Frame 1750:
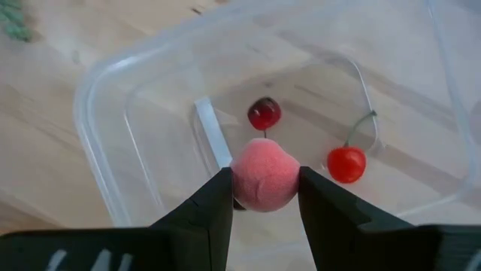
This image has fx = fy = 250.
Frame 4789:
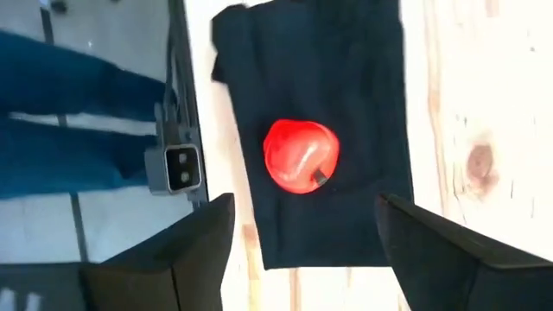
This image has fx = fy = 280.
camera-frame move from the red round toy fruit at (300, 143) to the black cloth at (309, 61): 0 inches to the right, 3 inches up and 1 inch forward
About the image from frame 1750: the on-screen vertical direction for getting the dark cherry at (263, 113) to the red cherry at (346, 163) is down
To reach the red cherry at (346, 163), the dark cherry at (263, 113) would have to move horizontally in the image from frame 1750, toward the right.
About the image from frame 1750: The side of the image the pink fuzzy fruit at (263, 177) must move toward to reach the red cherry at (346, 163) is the right.
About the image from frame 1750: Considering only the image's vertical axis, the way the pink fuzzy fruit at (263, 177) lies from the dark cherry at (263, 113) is down.
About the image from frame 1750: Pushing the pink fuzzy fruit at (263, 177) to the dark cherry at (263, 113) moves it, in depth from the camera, farther
